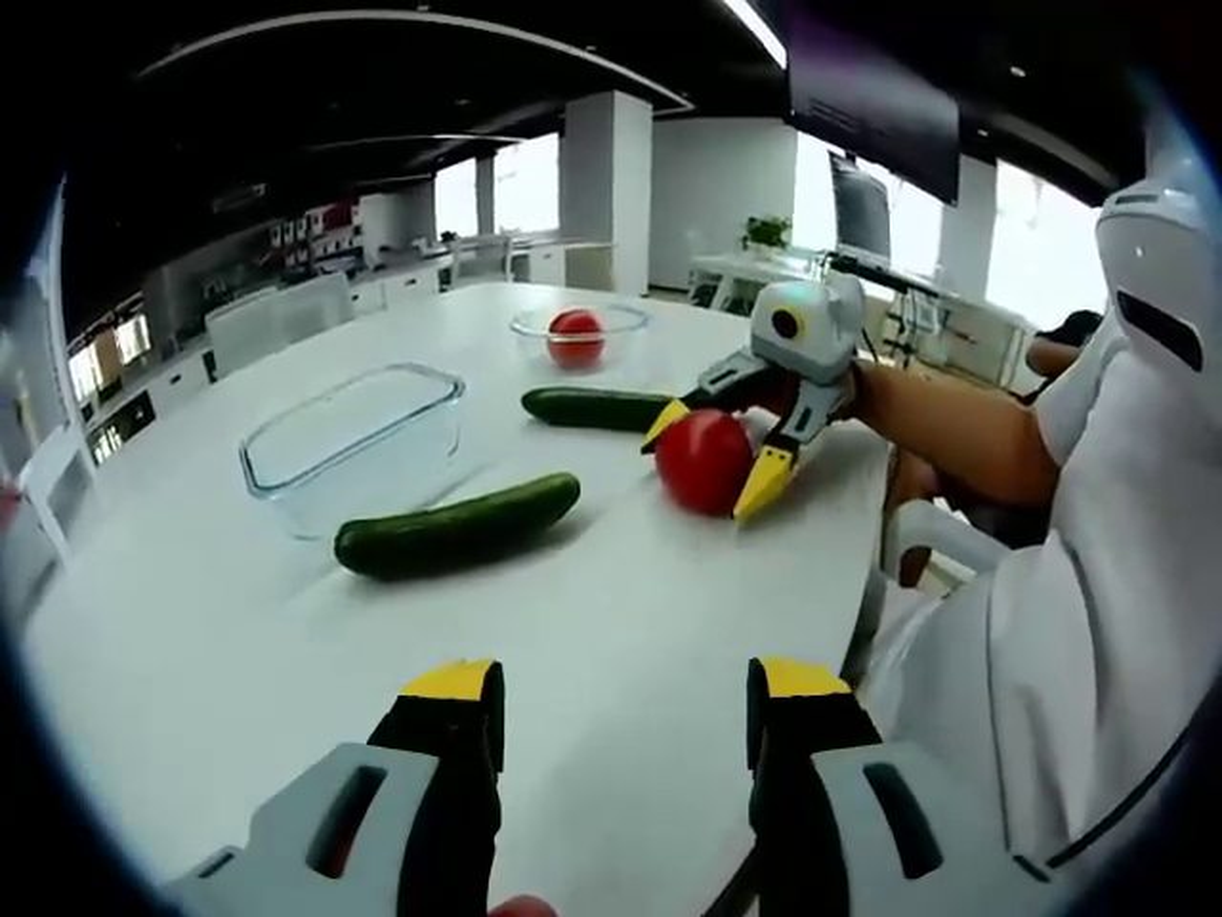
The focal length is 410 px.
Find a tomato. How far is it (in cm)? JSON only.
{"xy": [701, 457], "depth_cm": 24.7}
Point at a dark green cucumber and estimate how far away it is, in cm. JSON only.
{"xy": [478, 530], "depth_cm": 21.7}
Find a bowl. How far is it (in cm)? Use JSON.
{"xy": [363, 449], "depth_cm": 22.9}
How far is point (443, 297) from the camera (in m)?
1.006
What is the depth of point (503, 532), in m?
0.224
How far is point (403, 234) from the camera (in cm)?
560.1
